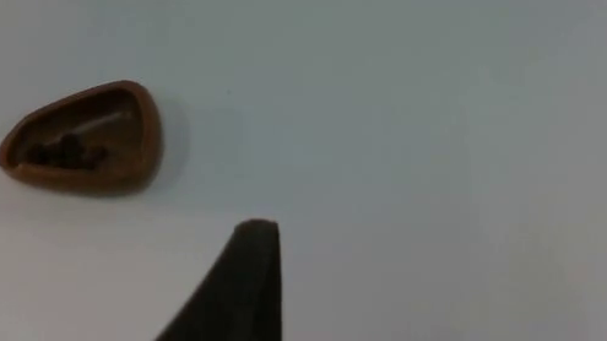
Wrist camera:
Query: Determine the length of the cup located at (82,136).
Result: Roughly 3.7 inches.
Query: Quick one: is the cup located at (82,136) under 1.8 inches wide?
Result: No.
